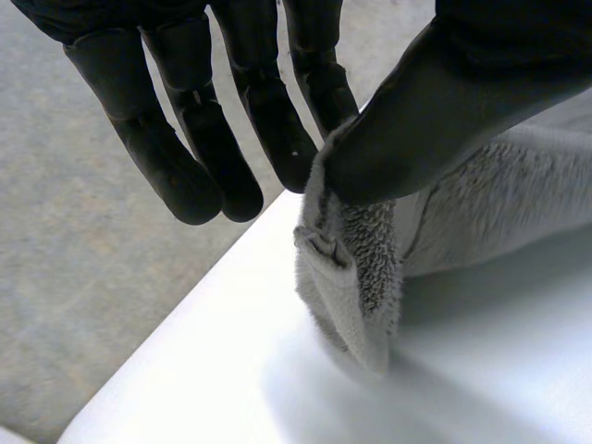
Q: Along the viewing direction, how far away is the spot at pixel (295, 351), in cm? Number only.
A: 29.7
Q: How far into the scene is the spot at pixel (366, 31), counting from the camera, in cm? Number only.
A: 71.8
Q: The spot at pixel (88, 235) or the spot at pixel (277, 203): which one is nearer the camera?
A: spot at pixel (88, 235)
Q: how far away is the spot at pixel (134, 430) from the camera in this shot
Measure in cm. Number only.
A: 37.4
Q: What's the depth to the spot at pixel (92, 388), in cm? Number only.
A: 53.6
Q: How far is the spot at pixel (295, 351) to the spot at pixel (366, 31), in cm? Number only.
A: 66.0
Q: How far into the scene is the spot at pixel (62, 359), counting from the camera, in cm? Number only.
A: 51.6
